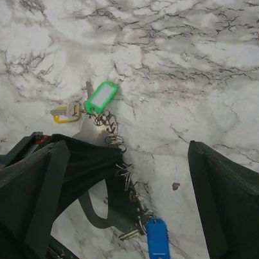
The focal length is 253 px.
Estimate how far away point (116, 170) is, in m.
0.297
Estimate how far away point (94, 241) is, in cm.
30.6
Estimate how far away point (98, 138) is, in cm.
32.0
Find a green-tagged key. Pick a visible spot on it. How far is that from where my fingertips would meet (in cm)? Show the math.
Where the fingertips would meet: at (125, 148), depth ≈ 14.9 cm
Green-tagged key: at (101, 97), depth ≈ 30.2 cm
Forward = object depth − fingertip depth = 30.2 − 14.9 = 15.3 cm
Right of the fingertips ≈ -3.5 cm
Down from the fingertips ≈ -4.0 cm
Distance = √(forward² + right² + down²) = √(15.3² + (-3.5)² + (-4.0)²) = 16.2 cm
